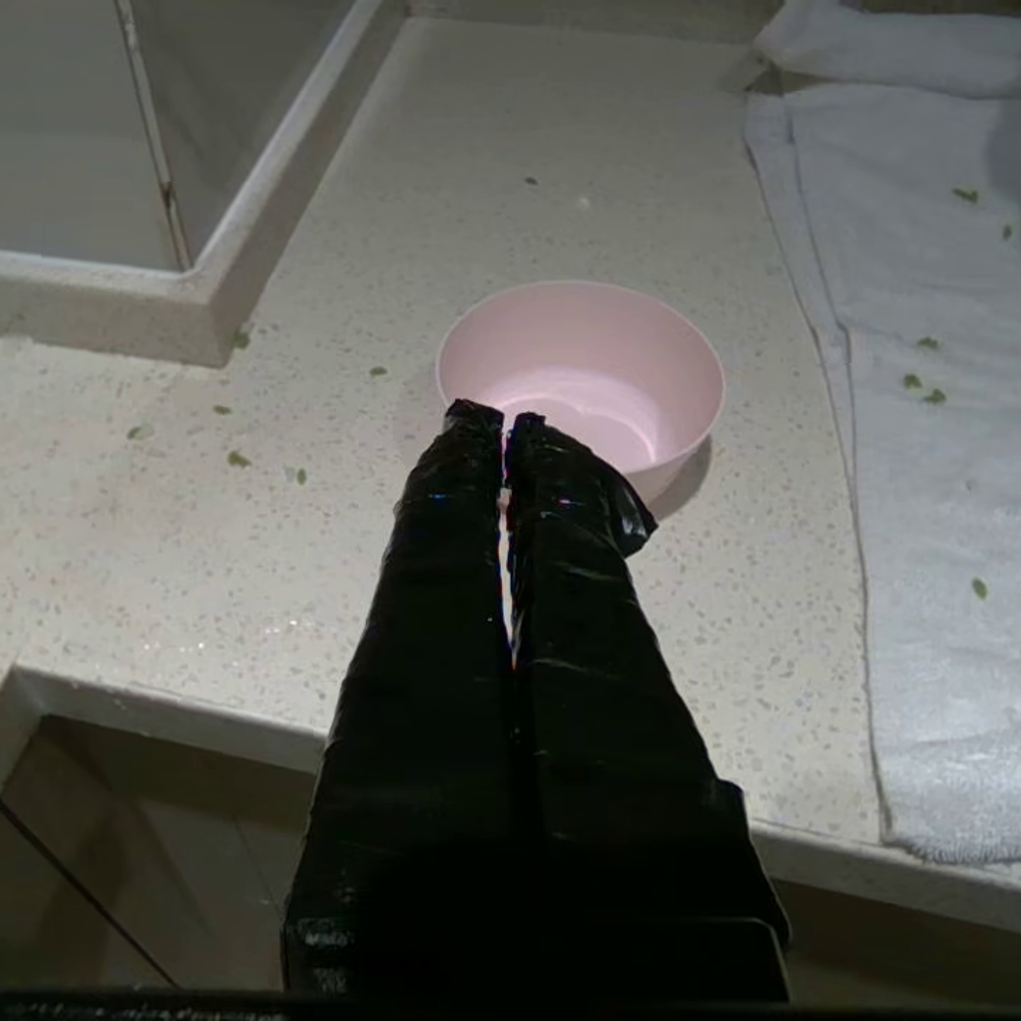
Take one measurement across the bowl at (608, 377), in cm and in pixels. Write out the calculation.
Physical size ≈ 12.6 cm
Edges: (470, 308), (711, 428)
Size in the image = √((711 − 470)² + (428 − 308)²) = 269 px
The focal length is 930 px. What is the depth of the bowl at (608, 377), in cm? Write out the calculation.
Distance = focal length × physical size ÷ size in the image = 930 × 12.6 ÷ 269 = 43.6 cm
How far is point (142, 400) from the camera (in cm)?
43.2
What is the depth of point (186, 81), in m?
0.392
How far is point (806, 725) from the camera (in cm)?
32.5
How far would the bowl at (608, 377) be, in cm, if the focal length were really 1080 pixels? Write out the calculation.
Distance = focal length × physical size ÷ size in the image = 1080 × 12.6 ÷ 269 = 50.6 cm
